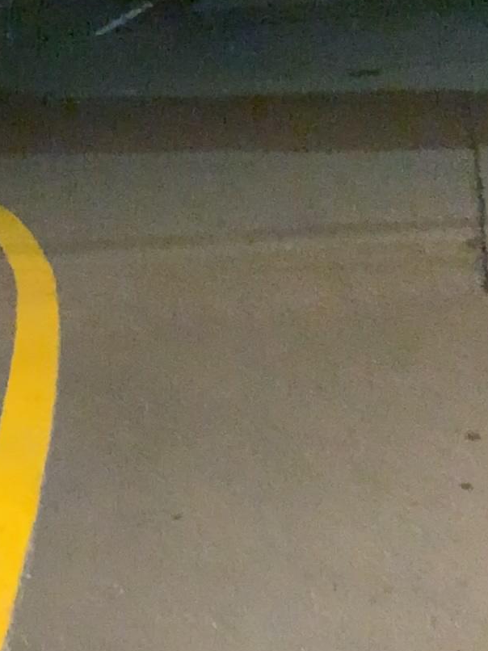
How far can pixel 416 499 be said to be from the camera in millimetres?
2972

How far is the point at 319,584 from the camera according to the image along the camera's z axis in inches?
105

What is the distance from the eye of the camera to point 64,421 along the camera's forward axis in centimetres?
362

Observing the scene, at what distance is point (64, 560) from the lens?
288 cm

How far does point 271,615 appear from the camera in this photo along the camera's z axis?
2.58m

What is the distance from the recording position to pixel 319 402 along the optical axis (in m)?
3.55
